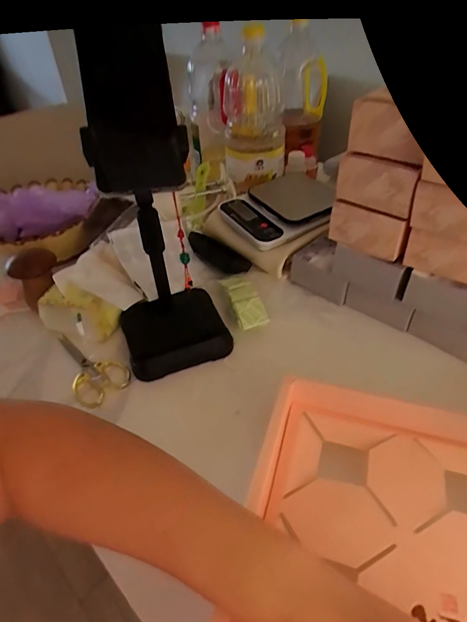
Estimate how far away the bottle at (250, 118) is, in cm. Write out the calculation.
Edges: (248, 22), (257, 185)
Actual size across the view ≈ 26.6 cm
Size in pixels = √((257 − 248)² + (185 − 22)²) = 163 px
Focal length ≈ 400 px
Depth = focal length × actual size ÷ size in pixels = 400 × 26.6 ÷ 163 = 65.3 cm
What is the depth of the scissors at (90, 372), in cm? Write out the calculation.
Edges: (57, 338), (130, 374)
Actual size across the view ≈ 9.9 cm
Size in pixels = √((130 − 57)² + (374 − 338)²) = 81 px
Depth = focal length × actual size ÷ size in pixels = 400 × 9.9 ÷ 81 = 48.9 cm
